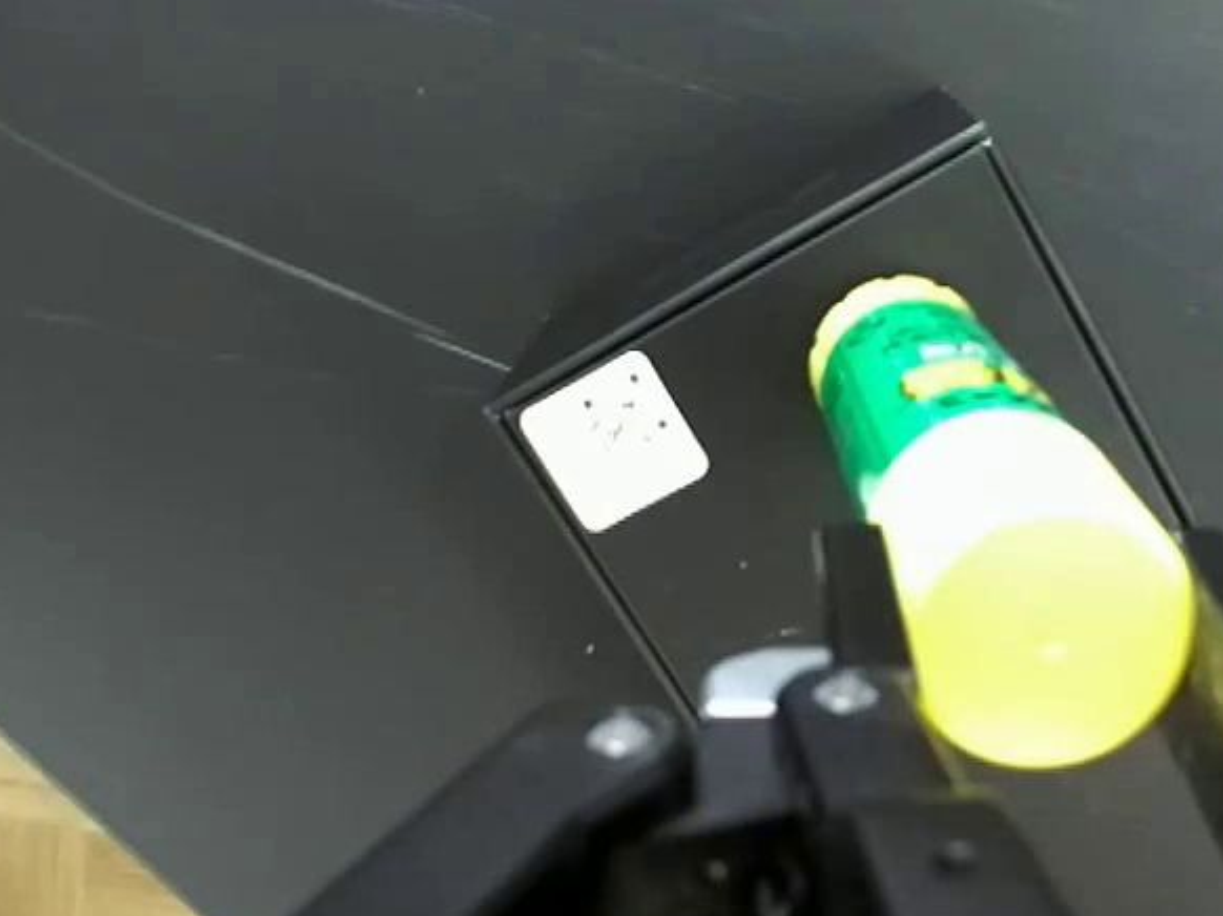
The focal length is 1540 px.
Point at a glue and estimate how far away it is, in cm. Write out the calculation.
Position in the image: (1032, 553)
Edges: (890, 551), (1118, 472)
Size in pixels = √((1118 - 890)² + (551 - 472)²) = 241 px
Actual size ≈ 2.6 cm
Depth = focal length × actual size / size in pixels = 1540 × 2.6 / 241 = 16.6 cm
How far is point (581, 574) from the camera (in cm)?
36.9
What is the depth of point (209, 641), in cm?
37.8
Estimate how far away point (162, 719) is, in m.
0.386
